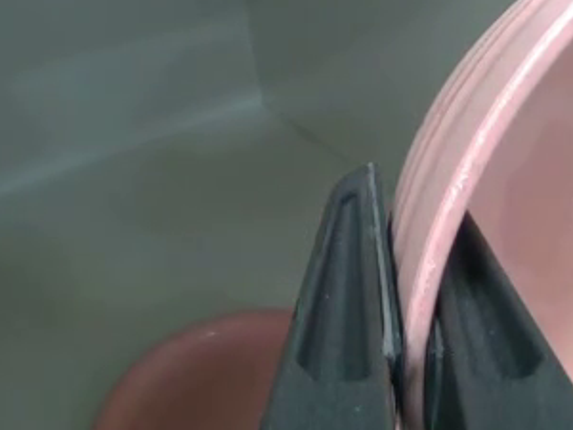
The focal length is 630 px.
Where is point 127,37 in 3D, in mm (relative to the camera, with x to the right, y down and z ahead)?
(-155, -174, 632)

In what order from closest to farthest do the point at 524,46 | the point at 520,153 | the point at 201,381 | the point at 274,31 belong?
the point at 524,46, the point at 520,153, the point at 201,381, the point at 274,31

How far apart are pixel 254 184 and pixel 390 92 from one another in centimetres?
14.6

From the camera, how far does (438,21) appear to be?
0.42 meters

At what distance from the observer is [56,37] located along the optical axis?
598mm

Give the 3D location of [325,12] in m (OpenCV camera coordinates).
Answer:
(0.036, -0.178, 0.550)

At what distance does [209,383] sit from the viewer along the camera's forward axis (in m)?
0.38

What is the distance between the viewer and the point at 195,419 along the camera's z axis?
1.194 feet

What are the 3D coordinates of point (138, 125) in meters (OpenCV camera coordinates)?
(-0.151, -0.092, 0.662)

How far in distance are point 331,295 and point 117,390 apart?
32.0 cm

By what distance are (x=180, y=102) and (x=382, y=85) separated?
0.859ft

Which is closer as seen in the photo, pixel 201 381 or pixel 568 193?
pixel 568 193

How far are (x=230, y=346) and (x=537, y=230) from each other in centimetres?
27.4

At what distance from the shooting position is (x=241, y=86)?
2.326 ft

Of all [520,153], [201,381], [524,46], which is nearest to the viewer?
[524,46]

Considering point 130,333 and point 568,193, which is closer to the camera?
point 568,193

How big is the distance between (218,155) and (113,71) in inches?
5.62

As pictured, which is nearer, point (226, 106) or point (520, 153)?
point (520, 153)

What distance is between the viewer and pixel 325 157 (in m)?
0.59

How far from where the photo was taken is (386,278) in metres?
0.09

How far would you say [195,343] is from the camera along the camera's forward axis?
39.4 cm

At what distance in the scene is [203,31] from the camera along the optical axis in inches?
26.25
